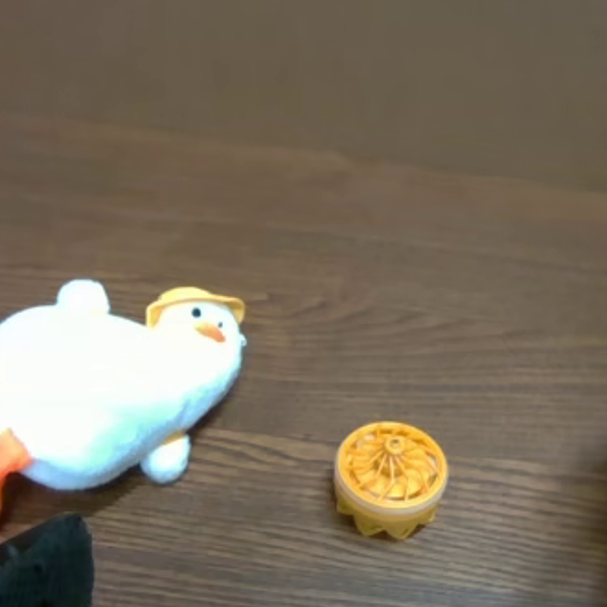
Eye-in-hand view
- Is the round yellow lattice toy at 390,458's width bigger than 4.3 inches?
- no
